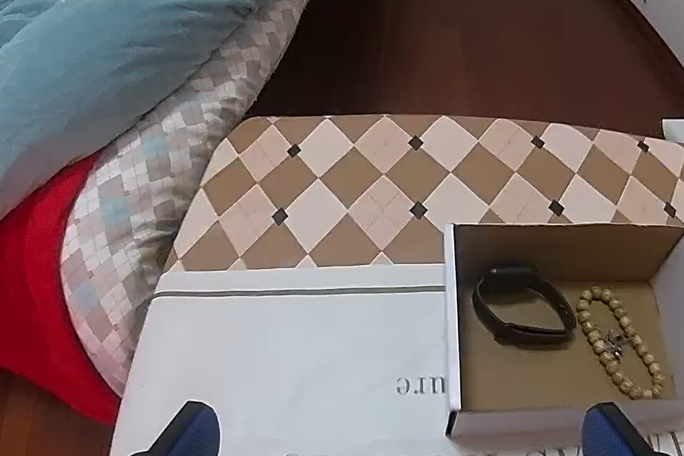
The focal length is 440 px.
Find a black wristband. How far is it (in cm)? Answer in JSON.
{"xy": [504, 279], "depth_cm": 30.3}
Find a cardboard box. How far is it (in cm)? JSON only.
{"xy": [504, 390], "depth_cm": 28.7}
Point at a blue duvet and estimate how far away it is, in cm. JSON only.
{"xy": [84, 42], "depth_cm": 33.0}
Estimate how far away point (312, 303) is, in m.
0.332
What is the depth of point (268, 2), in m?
0.601
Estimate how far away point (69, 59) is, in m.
0.320
